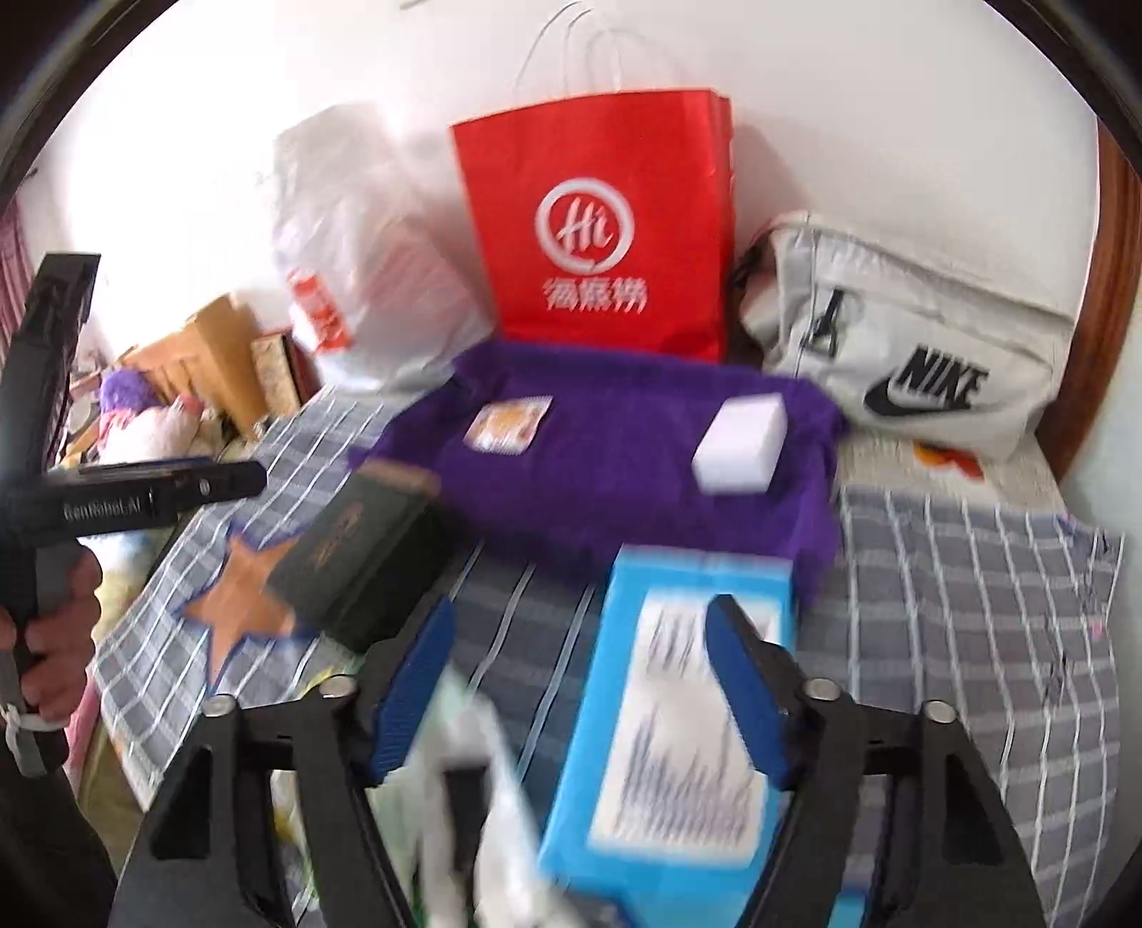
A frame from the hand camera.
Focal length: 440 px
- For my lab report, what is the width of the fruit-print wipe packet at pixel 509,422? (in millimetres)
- Probably around 67 mm.
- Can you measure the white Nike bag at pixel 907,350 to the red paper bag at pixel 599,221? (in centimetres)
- Approximately 27.2 cm.
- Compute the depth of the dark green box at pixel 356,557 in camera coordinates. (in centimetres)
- Approximately 22.8 cm.
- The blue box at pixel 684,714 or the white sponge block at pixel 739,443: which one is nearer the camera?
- The blue box is closer to the camera.
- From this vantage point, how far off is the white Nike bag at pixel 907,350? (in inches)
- Maybe 10.6 in.
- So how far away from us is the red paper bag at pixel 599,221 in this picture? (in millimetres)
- The red paper bag at pixel 599,221 sits about 314 mm away.
